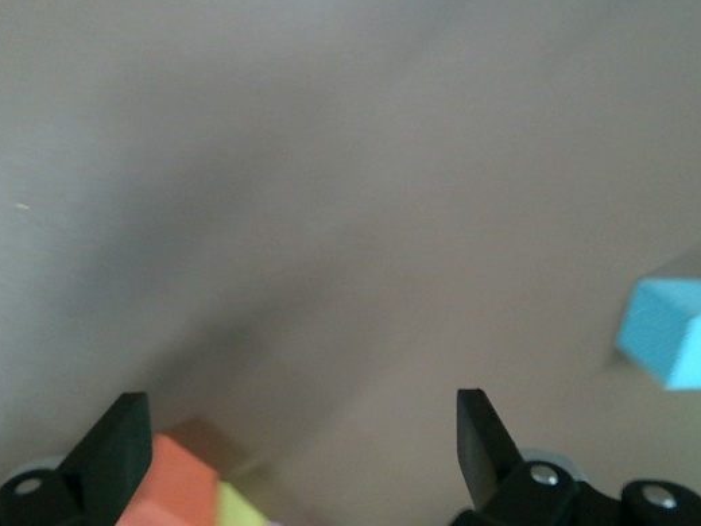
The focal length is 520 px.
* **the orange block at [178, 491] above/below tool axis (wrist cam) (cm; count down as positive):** 16.4
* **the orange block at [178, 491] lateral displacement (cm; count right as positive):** -10.0
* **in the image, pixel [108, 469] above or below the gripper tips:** below
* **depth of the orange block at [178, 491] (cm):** 36.3
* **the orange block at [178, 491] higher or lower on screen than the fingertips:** lower
